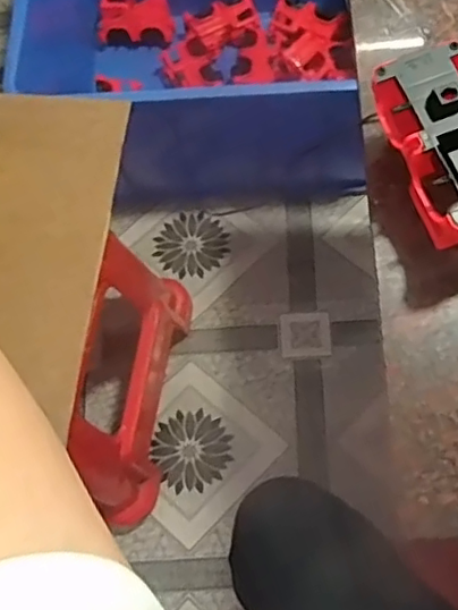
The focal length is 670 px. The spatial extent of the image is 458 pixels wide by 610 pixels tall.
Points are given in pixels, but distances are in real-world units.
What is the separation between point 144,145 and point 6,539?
3.361 feet

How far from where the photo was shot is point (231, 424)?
3.940ft

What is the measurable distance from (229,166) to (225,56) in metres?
0.333

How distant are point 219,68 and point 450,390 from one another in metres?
1.072

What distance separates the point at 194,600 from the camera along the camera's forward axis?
44.50 inches

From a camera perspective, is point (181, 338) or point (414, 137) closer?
point (414, 137)

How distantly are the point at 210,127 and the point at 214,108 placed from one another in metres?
0.048

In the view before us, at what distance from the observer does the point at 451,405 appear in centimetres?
51.2

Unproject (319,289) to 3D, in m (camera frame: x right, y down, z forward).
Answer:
(0.173, -0.033, 1.251)

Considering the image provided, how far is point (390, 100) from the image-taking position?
1.651 feet

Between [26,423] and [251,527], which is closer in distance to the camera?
[26,423]

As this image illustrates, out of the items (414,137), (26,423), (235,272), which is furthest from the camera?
(235,272)

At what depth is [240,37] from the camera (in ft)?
4.553

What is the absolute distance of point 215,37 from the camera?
4.589ft

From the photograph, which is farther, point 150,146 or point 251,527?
point 150,146

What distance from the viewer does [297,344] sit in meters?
1.218

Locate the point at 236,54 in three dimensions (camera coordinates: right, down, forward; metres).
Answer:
(0.018, -0.546, 1.402)

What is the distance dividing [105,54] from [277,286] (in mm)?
652

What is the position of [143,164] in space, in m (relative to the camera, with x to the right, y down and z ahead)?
(-0.151, -0.255, 1.192)

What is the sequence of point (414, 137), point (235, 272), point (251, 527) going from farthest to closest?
point (235, 272), point (251, 527), point (414, 137)

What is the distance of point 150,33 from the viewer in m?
1.448

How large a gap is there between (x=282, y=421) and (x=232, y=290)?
0.256 m

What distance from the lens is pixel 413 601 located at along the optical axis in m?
0.618
